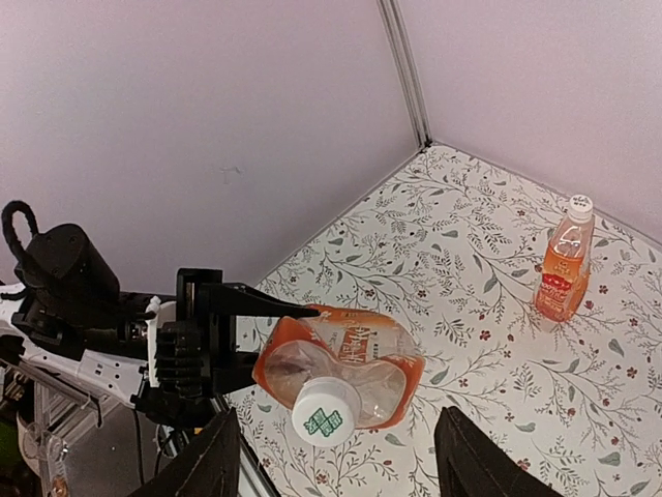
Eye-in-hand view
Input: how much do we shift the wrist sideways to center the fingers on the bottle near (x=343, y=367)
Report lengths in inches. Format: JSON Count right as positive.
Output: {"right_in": 0.2}
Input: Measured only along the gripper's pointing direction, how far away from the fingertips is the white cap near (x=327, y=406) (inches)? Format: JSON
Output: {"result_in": 1.4}
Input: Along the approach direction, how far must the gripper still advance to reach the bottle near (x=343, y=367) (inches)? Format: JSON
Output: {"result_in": 3.3}
